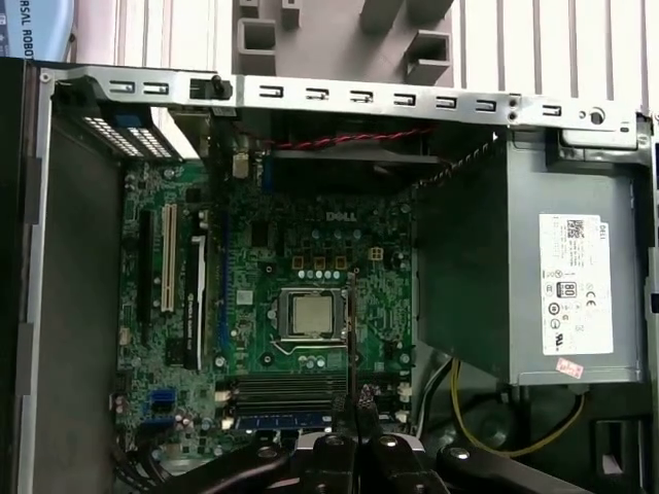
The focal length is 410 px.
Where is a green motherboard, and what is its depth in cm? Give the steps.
Pixel: (248, 280)
Endpoints: (120, 303), (412, 312)
Size in the image = sqrt((412 - 120)^2 + (312 - 303)^2) = 292 px
True size ≈ 24.3 cm
Depth = focal length * true size / size in the image = 410 * 24.3 / 292 = 34.1 cm
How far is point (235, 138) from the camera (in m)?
0.29
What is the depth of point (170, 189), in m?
0.34
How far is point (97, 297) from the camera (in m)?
0.29
